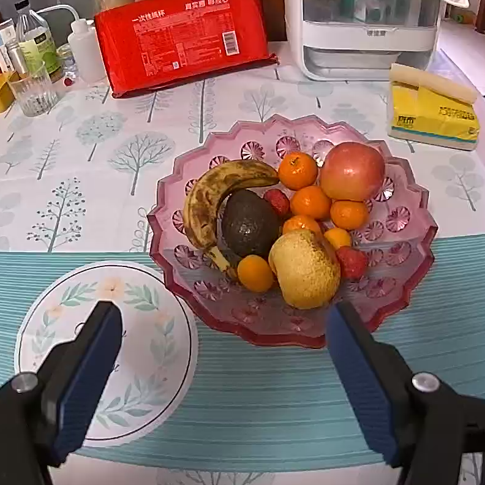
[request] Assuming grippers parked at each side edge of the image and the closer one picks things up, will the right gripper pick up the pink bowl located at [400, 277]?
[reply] Yes.
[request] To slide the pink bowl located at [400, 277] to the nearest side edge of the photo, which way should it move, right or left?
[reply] Right.
